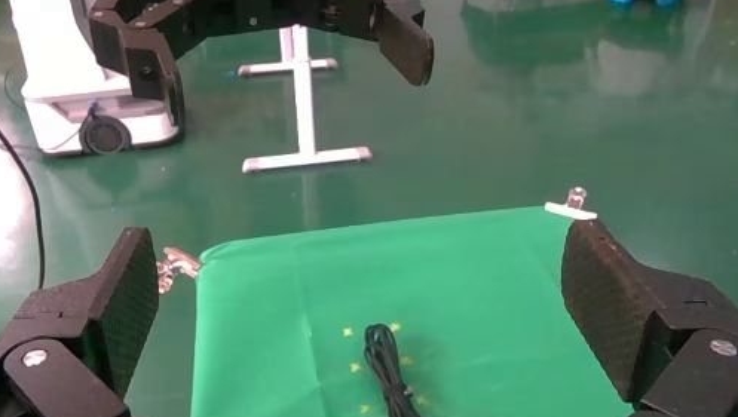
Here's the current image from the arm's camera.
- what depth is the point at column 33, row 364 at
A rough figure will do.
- Close to 9 centimetres.
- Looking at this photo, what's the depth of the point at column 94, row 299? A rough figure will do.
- It's 11 centimetres away.
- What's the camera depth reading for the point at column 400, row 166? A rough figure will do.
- I'd estimate 184 centimetres.
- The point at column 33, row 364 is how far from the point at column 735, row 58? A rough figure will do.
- Around 285 centimetres.
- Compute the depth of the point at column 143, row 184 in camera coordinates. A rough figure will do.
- About 177 centimetres.
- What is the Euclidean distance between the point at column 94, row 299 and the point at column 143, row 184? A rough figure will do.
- Straight line: 176 centimetres.
